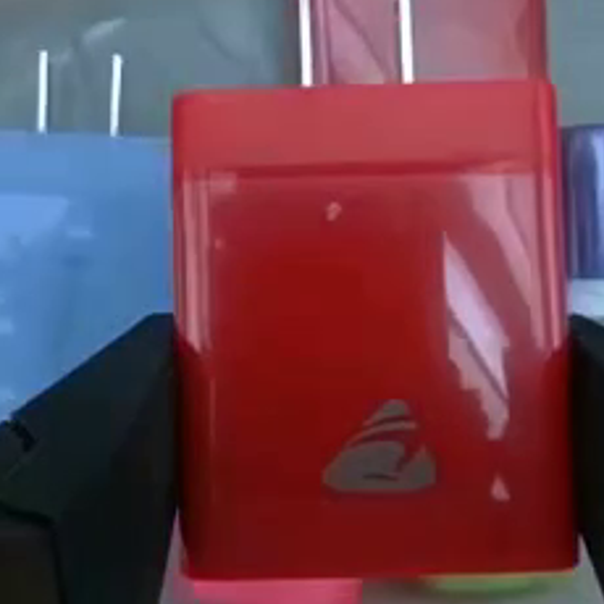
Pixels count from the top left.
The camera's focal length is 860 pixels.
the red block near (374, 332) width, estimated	4.1 cm.
